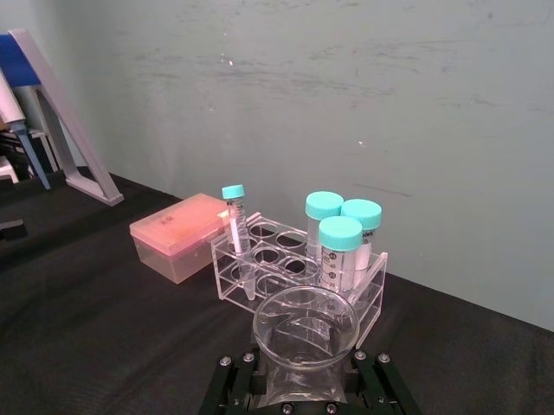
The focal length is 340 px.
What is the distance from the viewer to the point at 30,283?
1.390 ft

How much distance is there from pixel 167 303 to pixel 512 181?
1.792ft

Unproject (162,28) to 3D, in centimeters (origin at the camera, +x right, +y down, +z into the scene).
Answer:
(-28.9, -45.6, 85.6)

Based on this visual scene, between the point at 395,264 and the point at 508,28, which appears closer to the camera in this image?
the point at 508,28

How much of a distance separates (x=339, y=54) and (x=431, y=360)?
0.526 m

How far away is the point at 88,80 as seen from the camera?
3.823ft

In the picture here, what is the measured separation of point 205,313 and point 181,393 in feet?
0.283

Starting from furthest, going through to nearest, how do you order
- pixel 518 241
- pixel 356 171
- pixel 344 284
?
pixel 356 171 → pixel 518 241 → pixel 344 284

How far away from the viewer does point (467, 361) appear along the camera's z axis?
0.301m

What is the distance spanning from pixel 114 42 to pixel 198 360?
1010 millimetres

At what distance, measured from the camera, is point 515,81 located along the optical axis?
48.8cm

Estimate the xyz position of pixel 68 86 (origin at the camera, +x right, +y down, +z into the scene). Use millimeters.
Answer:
(-778, -455, 1265)

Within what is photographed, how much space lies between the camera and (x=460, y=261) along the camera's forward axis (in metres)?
0.647

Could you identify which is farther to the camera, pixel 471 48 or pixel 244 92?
pixel 244 92

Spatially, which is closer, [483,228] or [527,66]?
[527,66]

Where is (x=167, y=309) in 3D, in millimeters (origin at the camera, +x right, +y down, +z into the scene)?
(-119, 111, 372)

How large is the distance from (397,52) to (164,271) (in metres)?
0.501

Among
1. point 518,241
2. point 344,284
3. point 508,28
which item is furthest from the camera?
point 518,241

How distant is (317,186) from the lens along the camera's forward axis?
77.4 centimetres

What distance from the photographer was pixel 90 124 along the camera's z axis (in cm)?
128.9

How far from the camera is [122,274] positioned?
0.427 m

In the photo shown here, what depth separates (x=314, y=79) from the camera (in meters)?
0.670

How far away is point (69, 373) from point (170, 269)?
0.136 meters
